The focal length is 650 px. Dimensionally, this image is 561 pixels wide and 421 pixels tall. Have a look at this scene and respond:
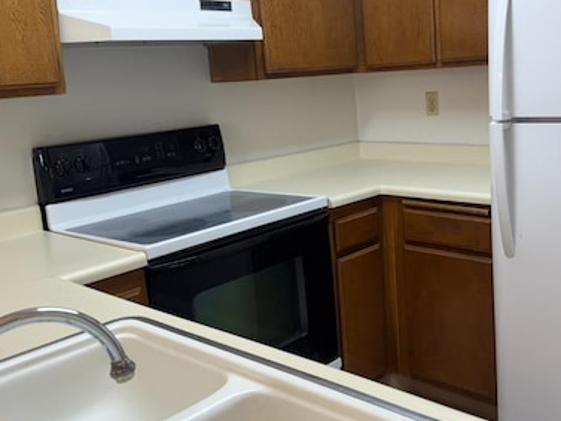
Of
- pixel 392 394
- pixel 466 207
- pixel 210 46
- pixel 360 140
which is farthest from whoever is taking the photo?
pixel 360 140

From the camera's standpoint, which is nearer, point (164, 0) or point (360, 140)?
point (164, 0)

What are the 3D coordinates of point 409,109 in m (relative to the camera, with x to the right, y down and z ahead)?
(0.62, -0.49, 3.08)

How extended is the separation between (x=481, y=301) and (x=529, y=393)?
0.37m

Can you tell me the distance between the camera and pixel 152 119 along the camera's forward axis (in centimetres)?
254

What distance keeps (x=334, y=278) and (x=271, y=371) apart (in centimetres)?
142

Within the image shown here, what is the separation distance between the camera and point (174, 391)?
1142 mm

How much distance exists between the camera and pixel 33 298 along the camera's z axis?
153 centimetres

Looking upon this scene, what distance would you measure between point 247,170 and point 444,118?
0.93 m

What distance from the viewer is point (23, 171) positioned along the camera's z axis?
2230mm

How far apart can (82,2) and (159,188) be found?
0.77 m

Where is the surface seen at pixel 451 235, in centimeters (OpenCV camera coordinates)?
(61, 9, 230)

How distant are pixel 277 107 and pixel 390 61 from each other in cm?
56

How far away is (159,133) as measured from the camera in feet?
8.24

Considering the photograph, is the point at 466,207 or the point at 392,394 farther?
the point at 466,207

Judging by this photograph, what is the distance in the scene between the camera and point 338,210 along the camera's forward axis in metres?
2.39

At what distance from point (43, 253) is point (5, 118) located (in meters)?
0.52

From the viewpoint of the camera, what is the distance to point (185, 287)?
1.94 meters

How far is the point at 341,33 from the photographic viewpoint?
9.07 ft

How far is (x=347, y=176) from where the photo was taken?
2801 mm

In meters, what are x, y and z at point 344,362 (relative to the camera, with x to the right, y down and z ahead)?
(0.24, 0.56, 2.49)

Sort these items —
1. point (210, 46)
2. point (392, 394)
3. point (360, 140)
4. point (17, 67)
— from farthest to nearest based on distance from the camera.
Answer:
point (360, 140), point (210, 46), point (17, 67), point (392, 394)
